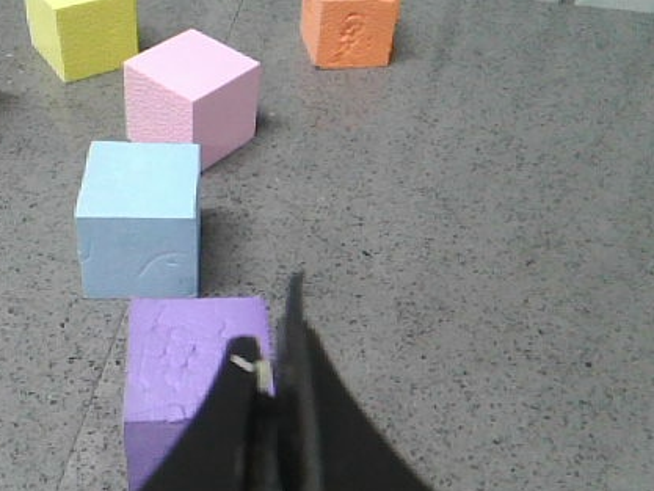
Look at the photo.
L/R of the purple cube near (179, 336) w.r.t. gripper: left
the purple cube near (179, 336) along-axis offset from the gripper tips: 17.7 cm
